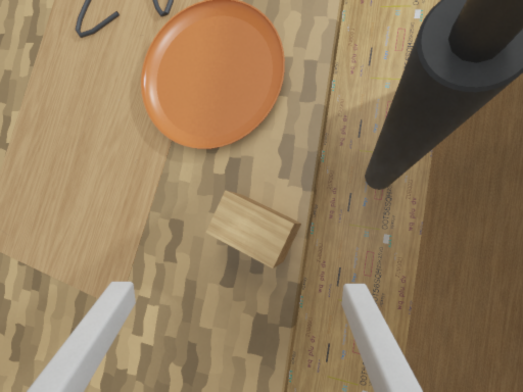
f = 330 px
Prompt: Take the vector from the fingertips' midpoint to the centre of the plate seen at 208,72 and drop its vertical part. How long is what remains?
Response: Around 0.203 meters

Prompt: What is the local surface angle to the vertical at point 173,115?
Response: Around 89°

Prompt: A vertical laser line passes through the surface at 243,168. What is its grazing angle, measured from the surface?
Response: Around 90°

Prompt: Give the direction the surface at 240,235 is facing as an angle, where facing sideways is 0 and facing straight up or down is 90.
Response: Around 90°

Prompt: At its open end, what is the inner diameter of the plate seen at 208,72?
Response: Around 0.154 meters

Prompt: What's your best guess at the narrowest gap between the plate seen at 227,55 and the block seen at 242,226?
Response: Around 0.050 meters

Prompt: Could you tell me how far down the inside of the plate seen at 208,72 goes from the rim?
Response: Around 0.008 meters

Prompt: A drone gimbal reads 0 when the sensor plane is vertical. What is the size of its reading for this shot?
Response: Around 75°

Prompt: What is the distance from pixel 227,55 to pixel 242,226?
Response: Around 0.183 meters

